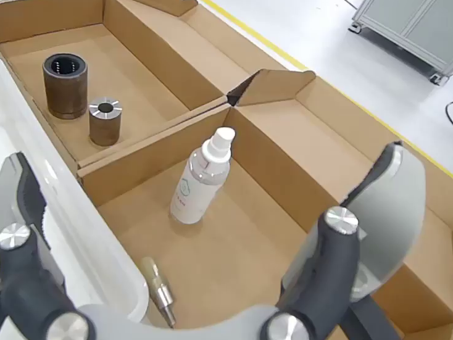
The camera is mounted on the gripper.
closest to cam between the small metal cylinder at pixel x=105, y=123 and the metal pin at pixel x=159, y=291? the metal pin
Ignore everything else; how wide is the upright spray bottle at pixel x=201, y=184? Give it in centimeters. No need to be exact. It measures about 4 cm.
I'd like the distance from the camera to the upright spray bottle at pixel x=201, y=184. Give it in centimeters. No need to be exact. That's 27 cm.
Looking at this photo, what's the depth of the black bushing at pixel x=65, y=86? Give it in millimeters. The depth is 352 mm.
